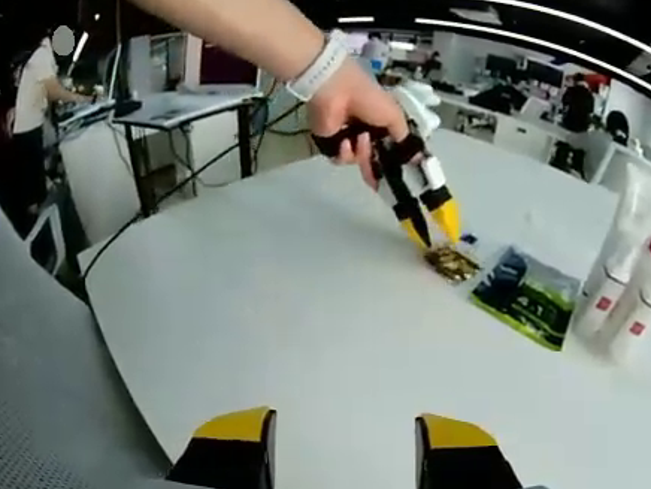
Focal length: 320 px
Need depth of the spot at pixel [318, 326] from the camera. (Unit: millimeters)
269
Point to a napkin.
No napkin in view.
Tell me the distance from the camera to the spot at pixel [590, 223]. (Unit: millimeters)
494
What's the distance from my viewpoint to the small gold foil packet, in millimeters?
349
